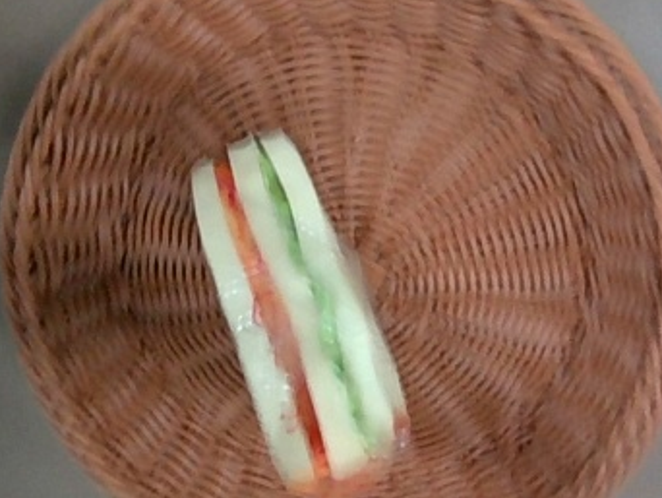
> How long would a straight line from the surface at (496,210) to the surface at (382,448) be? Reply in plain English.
Roughly 0.124 m in a straight line.
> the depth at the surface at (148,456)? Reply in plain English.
The depth is 0.350 m.
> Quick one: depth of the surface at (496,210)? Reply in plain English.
It's about 0.340 m away.
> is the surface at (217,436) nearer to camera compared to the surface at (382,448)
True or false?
false
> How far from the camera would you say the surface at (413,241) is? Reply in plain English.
0.350 m or so.
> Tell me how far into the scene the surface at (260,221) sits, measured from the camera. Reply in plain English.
Estimated at 0.308 m.
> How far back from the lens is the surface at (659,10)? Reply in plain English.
It's roughly 0.322 m from the lens.
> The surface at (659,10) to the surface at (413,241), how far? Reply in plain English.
They're about 0.146 m apart.
